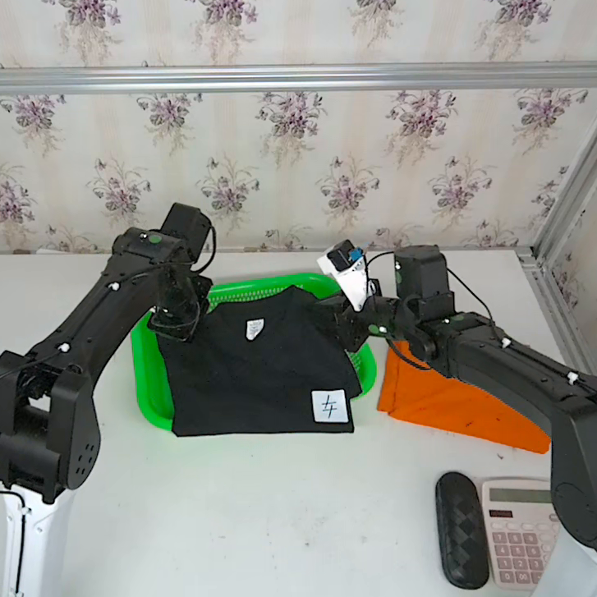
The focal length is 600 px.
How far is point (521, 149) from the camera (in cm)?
110.1
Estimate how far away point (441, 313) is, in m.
0.74
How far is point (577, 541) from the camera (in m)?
0.52
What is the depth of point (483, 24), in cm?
93.3
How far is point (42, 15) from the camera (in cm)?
91.7
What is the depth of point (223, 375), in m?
0.92
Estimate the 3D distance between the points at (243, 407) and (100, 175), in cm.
54.4
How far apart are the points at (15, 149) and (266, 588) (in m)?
0.86
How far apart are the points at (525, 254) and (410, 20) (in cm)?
57.4
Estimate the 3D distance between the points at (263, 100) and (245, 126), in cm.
5.7
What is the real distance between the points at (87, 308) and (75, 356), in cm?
6.7
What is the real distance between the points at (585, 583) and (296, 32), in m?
0.82
